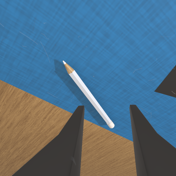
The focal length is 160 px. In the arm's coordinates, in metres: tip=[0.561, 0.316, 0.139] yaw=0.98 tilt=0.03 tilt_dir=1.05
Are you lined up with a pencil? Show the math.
Pencil: at (88, 94)
Going straight down, the gripper lands at: (104, 58)
Offset right in the picture ≈ -0.020 m
Offset up in the picture ≈ -0.046 m
Picture right, in the arm's axes = (cos(yaw), sin(yaw)) = (cos(0.98), sin(0.98)) = (0.557, 0.830)
Picture up, in the arm's axes = (-sin(yaw), cos(yaw)) = (-0.830, 0.557)
Move = offset right × picture right + offset up × picture up = -0.020 × (0.557, 0.830) + (-0.046) × (-0.830, 0.557) = (0.027, -0.042) m
Goal = tip + move = (0.561, 0.316) + (0.027, -0.042) = (0.588, 0.274) m
Distance to move = √(0.027² + (-0.042)²) = 0.050 m
Lined up (within 0.02 m)? 0.050 ≥ 0.02, so no
